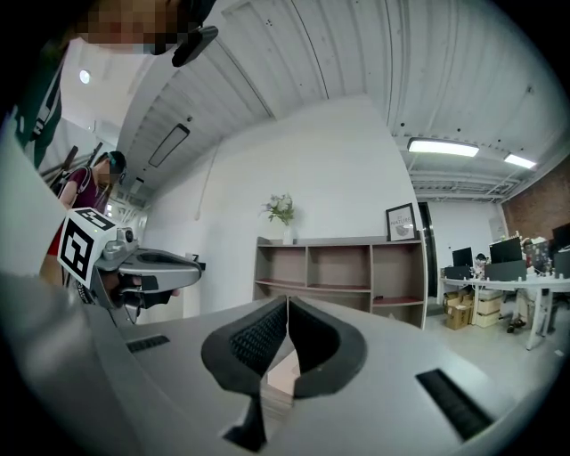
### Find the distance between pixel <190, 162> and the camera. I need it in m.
Roughly 2.197 m

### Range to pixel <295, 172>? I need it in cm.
Roughly 106.3 cm

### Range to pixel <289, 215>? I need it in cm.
Roughly 85.3 cm

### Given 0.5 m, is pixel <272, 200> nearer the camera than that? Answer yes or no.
No

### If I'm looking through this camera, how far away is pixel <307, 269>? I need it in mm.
Roughly 697 mm

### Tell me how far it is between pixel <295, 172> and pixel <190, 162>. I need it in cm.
Roughly 247.0 cm

